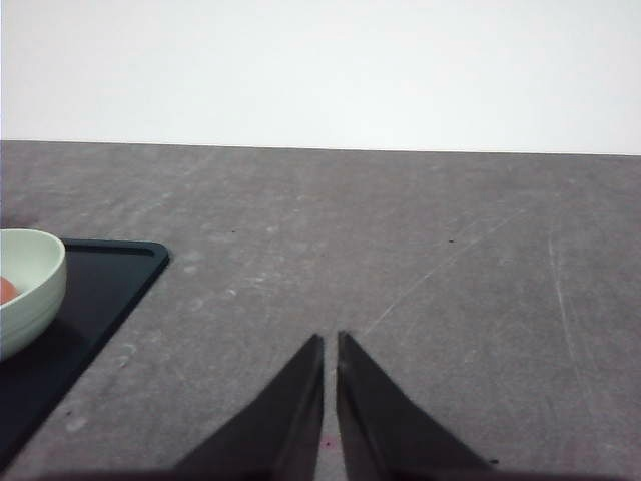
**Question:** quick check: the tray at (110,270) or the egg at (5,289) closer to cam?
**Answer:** the egg

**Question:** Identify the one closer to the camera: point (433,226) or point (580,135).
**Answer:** point (433,226)

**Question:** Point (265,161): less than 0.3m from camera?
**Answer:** no

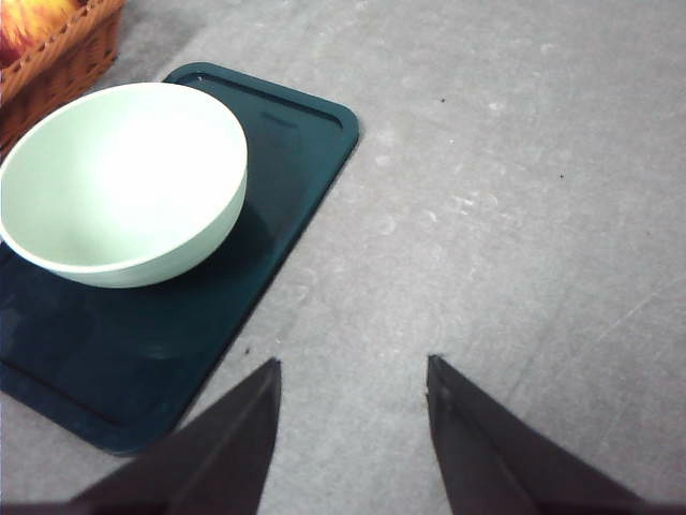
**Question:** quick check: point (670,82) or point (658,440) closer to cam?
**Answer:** point (658,440)

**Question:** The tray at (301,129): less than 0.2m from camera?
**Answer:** no

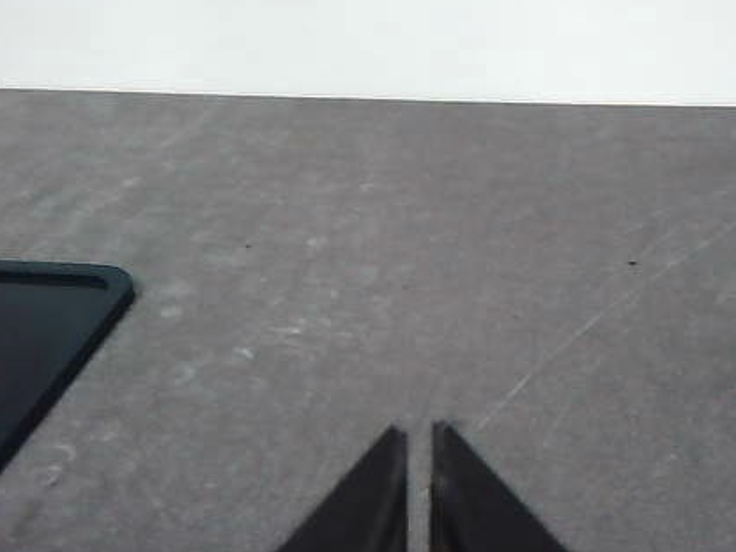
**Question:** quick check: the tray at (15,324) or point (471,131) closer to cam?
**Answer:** the tray at (15,324)

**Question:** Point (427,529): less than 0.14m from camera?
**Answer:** no

